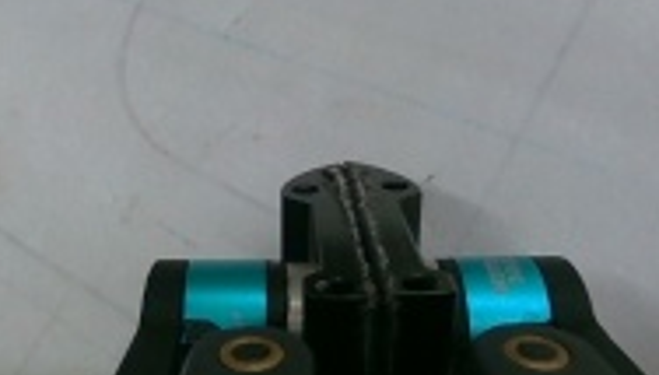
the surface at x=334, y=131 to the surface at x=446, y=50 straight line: 2 cm
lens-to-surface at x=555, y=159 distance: 11 cm
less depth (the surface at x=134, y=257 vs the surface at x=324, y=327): the surface at x=324, y=327
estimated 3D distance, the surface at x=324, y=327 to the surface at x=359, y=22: 7 cm
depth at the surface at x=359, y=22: 12 cm
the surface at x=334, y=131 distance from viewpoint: 12 cm
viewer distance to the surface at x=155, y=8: 14 cm
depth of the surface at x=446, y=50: 12 cm
